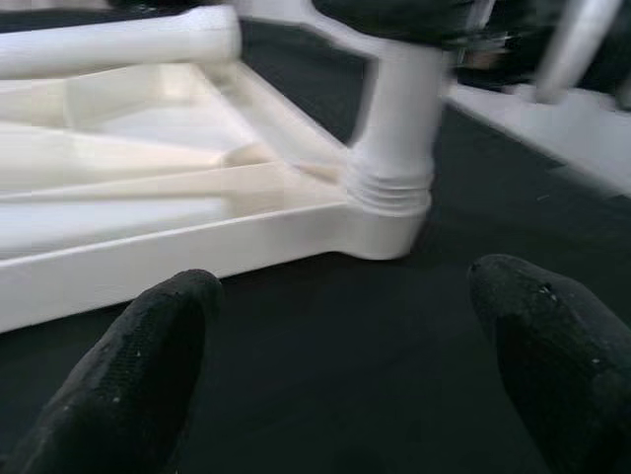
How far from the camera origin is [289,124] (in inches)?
14.36

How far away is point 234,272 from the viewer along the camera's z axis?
0.693 ft

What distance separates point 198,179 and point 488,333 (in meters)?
0.176

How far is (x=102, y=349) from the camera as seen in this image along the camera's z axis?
6.4 centimetres

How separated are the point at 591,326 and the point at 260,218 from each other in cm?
15.6

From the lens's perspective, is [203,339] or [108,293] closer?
[203,339]

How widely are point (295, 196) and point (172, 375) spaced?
177mm

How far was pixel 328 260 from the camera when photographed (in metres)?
0.251

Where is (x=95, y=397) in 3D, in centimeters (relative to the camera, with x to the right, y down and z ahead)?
(-3.2, 2.3, 5.6)

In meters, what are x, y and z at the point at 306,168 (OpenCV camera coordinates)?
(-0.008, -0.044, 0.255)

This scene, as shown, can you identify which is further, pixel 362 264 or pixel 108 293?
pixel 362 264

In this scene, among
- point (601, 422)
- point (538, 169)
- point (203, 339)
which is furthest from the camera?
point (538, 169)

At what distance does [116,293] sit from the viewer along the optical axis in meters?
0.184

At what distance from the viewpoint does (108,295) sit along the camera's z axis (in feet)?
0.599

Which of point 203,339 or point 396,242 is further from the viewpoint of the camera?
point 396,242

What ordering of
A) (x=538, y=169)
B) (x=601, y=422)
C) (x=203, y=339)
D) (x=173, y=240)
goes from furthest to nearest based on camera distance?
1. (x=538, y=169)
2. (x=173, y=240)
3. (x=203, y=339)
4. (x=601, y=422)

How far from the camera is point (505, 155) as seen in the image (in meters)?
0.419

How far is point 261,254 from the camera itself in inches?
8.46

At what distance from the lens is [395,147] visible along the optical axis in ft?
0.673

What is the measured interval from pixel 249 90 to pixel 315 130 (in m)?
0.141

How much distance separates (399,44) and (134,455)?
17.9cm

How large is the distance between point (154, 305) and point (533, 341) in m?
0.069

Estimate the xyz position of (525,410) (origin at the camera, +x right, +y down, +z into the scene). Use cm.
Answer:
(4.0, 3.3, 7.7)
